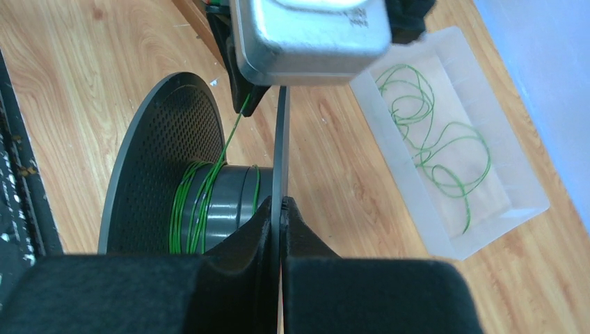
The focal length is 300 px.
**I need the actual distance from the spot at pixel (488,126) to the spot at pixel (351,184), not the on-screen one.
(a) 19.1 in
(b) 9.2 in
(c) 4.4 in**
(b)

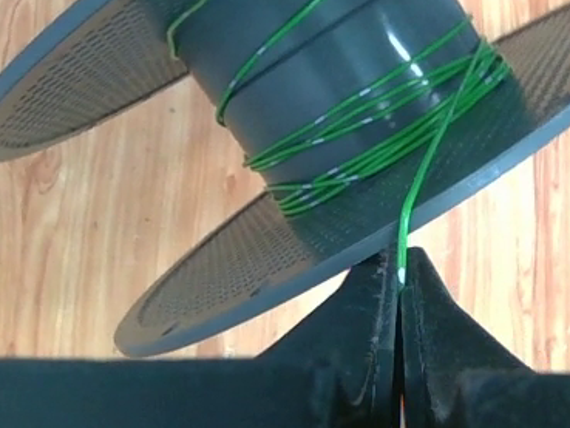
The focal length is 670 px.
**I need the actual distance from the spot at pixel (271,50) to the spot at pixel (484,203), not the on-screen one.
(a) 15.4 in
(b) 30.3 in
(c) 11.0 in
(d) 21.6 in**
(c)

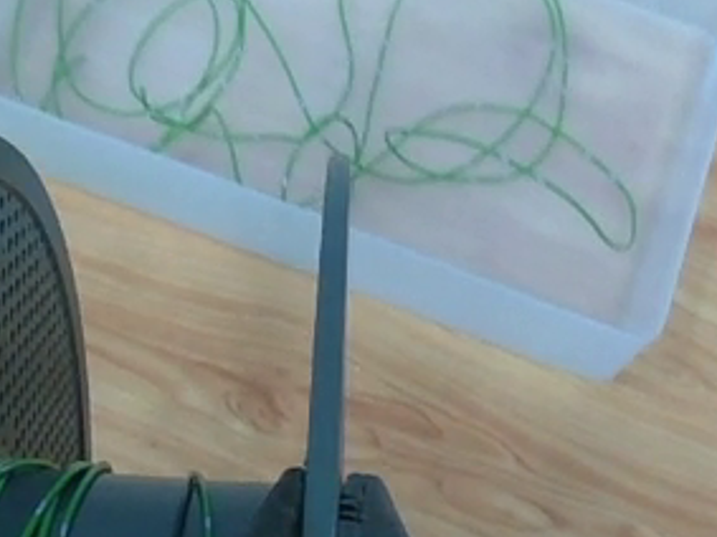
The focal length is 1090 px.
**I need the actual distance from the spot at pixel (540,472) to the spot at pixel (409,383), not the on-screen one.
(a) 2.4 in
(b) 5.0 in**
(a)

